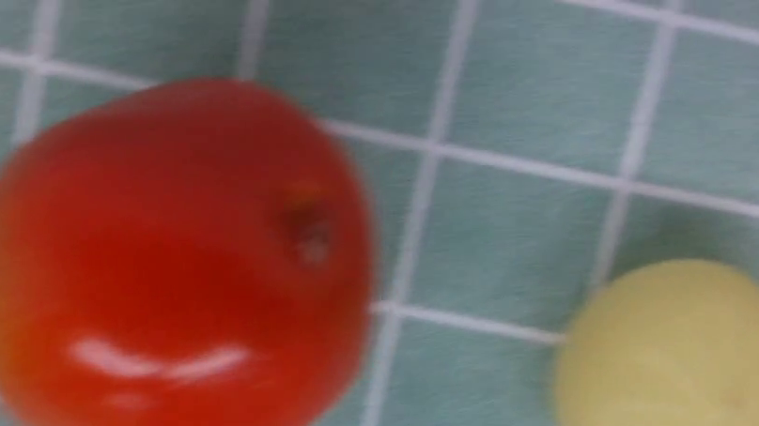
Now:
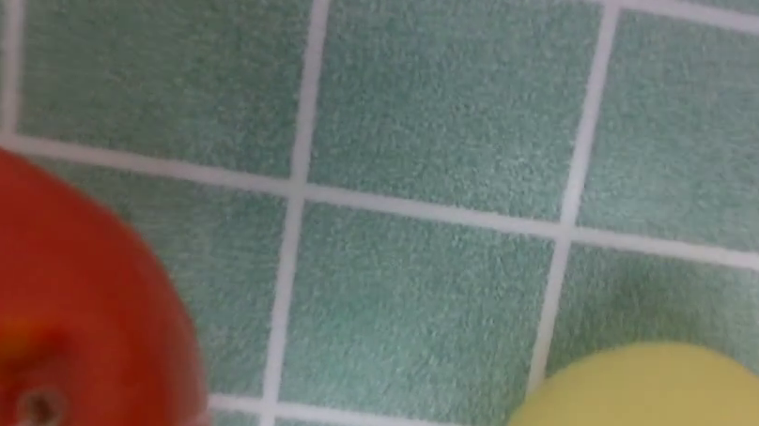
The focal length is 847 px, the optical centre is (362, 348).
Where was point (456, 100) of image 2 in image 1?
[550, 87]
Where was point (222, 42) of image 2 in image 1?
[389, 42]
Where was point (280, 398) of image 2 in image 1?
[406, 301]
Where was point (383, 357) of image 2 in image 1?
[487, 270]
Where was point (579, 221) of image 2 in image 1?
[635, 177]
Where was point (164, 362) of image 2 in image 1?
[367, 231]
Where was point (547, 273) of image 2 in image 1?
[608, 215]
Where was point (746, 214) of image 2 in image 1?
[758, 177]
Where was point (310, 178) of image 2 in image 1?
[443, 139]
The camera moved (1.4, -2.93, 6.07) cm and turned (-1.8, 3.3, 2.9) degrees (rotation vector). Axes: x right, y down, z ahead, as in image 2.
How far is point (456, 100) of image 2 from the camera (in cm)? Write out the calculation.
In image 1: (550, 87)
Lens distortion: small
Corrected for the turn = (550, 87) rotated by (1.8, -3.3, -2.9) degrees = (487, 53)
Disparity in y = 53 - 100 = -47 px
Pixels from centre = 53 - 348 = -295 px
Depth = (focal length * move down - pixels from centre * move ahead) / disparity = (847 * (-2.93) - (-295) * 6.07) / (-47) = (-2481.71 - (-1790.65)) / (-47) = -691.06 / (-47) = 14.7 cm
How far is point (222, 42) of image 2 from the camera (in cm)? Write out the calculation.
In image 1: (389, 42)
Lens distortion: small
Corrected for the turn = (389, 42) rotated by (1.8, -3.3, -2.9) degrees = (324, 12)
Disparity in x = 324 - 222 = 102 px
Pixels from centre = 324 - 362 = -38 px
Depth = (focal length * move right - pixels from centre * move ahead) / disparity = (847 * 1.4 - (-38) * 6.07) / 102 = (1185.8 - (-230.66)) / 102 = 1416.46 / 102 = 13.9 cm
